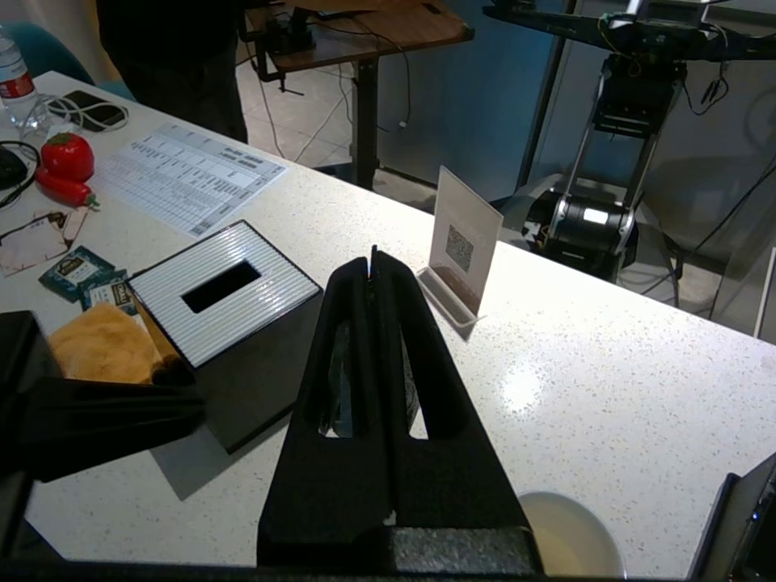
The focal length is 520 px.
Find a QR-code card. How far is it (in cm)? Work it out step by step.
Position in the image: (79, 267)
Edges: (53, 291), (97, 256)
Size in the image = √((97 - 53)² + (291 - 256)²) = 56 px
Actual size ≈ 7.4 cm
Distance from the camera = focal length × actual size / size in the image = 520 × 7.4 / 56 = 68.7 cm
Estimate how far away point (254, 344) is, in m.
0.444
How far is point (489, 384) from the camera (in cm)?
56.4
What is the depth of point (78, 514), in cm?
49.9
